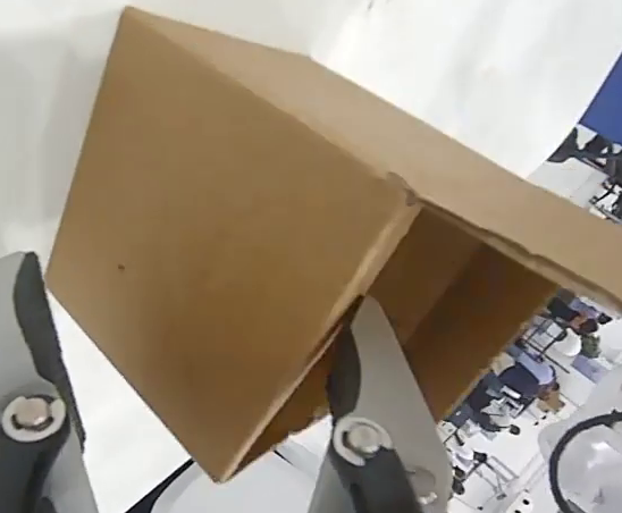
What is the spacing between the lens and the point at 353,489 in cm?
7.8

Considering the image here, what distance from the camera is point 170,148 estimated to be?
120mm

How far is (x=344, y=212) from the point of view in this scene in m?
0.100

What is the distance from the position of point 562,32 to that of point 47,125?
35.3 cm

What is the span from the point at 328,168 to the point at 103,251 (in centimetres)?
6.6

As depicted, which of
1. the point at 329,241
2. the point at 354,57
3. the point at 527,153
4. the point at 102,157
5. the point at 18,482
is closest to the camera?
the point at 18,482

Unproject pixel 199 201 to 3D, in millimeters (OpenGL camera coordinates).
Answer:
(-24, 12, -118)

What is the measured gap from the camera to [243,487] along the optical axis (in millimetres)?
496

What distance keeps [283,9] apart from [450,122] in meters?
0.184

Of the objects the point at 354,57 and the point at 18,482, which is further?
the point at 354,57

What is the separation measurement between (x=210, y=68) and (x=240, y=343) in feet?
0.189

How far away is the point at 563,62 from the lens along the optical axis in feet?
1.394

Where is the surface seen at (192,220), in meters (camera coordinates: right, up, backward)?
(-0.026, 0.008, -0.119)

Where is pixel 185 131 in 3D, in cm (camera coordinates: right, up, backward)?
(-2.7, 2.7, -11.7)

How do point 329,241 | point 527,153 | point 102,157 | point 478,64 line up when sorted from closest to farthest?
point 329,241 → point 102,157 → point 478,64 → point 527,153

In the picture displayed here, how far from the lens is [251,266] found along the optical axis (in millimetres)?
113

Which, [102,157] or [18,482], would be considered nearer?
[18,482]

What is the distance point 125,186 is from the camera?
0.127m

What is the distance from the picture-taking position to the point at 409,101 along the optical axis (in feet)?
0.887

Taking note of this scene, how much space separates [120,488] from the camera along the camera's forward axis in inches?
11.48

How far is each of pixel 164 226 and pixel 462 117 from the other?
25.7cm

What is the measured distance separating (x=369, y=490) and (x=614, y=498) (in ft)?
1.355
